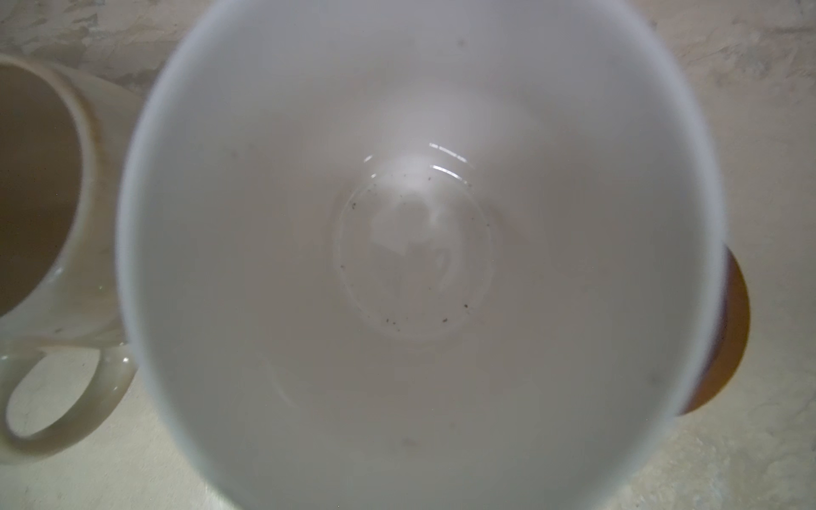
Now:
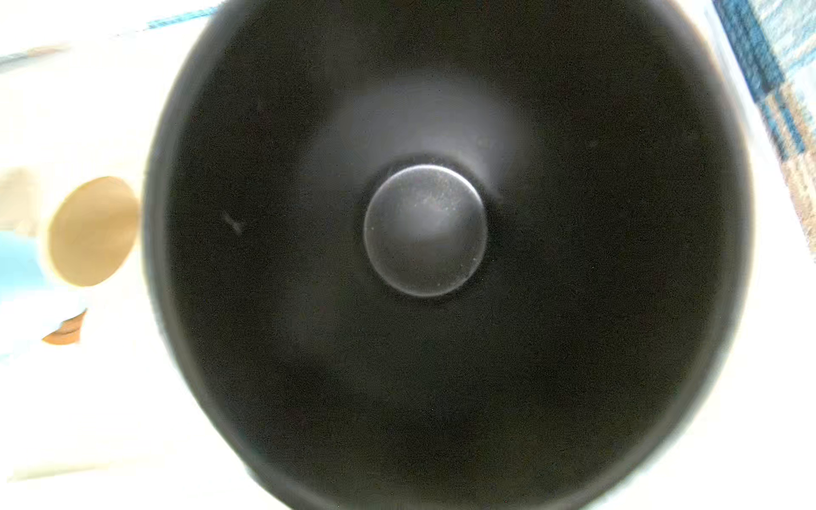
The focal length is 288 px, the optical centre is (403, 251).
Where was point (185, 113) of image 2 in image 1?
moved
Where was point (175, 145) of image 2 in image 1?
moved
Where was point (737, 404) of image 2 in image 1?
out of view
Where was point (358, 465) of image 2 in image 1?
moved
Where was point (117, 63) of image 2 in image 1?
out of view
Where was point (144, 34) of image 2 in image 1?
out of view
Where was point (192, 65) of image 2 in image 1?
moved
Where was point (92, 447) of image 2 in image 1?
out of view
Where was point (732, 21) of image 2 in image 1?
out of view
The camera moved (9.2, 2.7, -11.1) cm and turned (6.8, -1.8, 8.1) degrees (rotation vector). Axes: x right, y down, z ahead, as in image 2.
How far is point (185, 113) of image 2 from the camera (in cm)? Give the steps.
In image 1: it moved, so can't triangulate
Estimated depth ~ 6.0 cm
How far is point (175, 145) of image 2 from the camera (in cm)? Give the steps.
In image 1: it moved, so can't triangulate
Estimated depth ~ 5.9 cm
